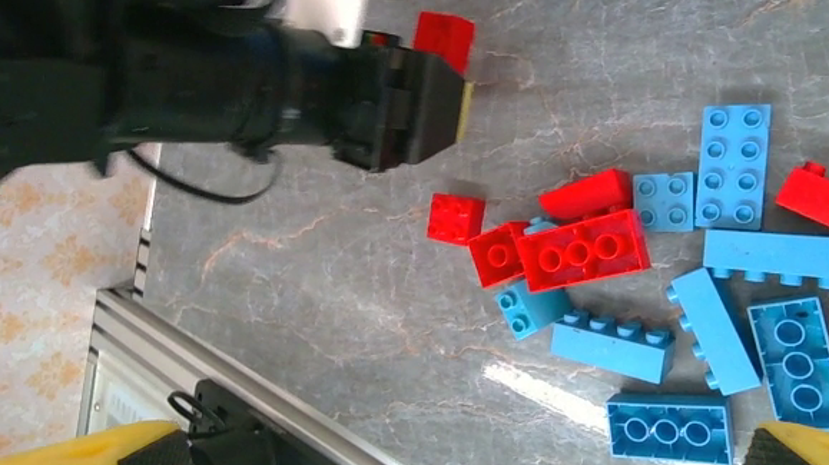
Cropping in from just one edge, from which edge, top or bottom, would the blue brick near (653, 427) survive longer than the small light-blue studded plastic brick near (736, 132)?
top

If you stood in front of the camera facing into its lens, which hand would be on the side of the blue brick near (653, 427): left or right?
left

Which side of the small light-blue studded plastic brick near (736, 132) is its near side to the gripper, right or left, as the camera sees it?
left

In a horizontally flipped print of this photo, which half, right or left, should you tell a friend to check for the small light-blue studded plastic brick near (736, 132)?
left

